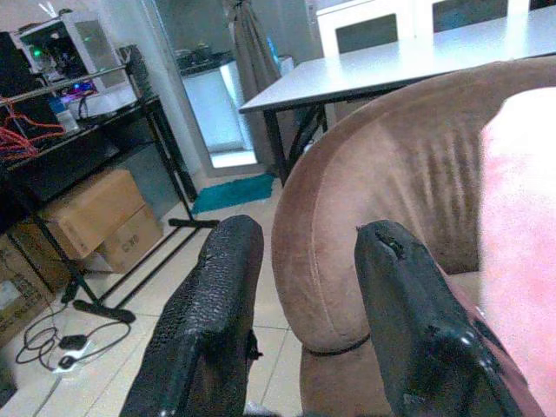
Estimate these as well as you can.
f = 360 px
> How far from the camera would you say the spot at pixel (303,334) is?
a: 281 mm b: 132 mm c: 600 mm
c
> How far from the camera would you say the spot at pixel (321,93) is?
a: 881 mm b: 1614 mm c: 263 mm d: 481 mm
a
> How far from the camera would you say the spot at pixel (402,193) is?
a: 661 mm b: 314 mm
a
